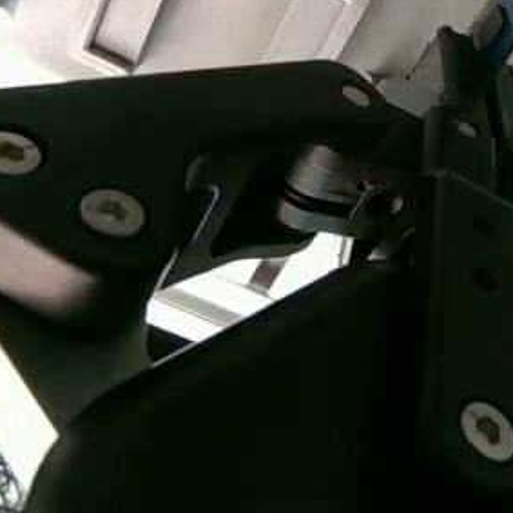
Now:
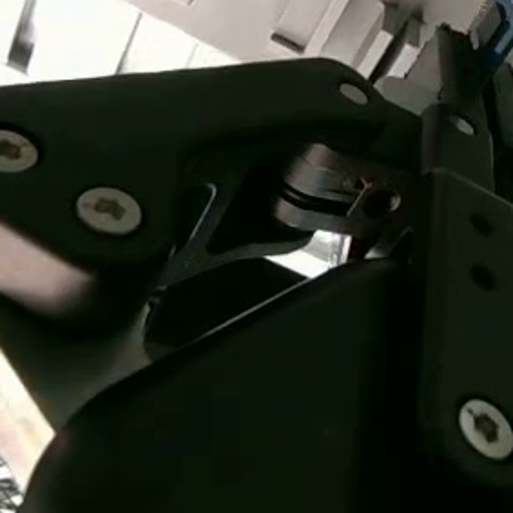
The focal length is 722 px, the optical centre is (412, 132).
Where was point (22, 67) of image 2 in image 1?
out of view
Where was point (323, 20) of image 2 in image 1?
hidden
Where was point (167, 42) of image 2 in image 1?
hidden
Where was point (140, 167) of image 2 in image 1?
on the gripper
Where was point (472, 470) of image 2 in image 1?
on the gripper
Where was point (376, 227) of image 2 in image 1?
on the gripper
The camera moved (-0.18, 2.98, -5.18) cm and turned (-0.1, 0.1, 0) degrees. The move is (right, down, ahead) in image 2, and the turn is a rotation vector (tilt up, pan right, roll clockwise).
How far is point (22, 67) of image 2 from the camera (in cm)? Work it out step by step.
Match in image 1: out of view, so can't triangulate
Depth: about 29.1 cm
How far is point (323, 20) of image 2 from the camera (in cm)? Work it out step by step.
Match in image 1: hidden, so can't triangulate
Depth: about 25.7 cm
